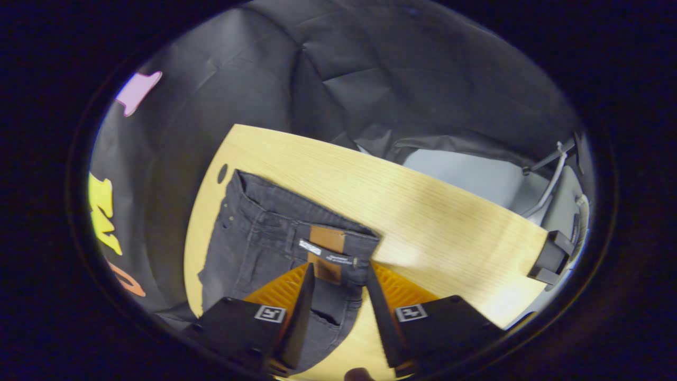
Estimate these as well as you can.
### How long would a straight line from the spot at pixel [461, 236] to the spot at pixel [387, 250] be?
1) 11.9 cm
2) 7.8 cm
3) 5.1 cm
2)

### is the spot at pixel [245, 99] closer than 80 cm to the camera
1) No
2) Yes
2)

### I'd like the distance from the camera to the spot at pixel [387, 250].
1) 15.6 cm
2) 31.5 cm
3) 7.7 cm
1)

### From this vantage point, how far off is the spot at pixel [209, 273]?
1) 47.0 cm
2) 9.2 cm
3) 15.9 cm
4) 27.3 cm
4)

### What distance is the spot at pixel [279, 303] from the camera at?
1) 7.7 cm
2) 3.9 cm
1)

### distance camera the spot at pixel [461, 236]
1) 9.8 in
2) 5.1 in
2)

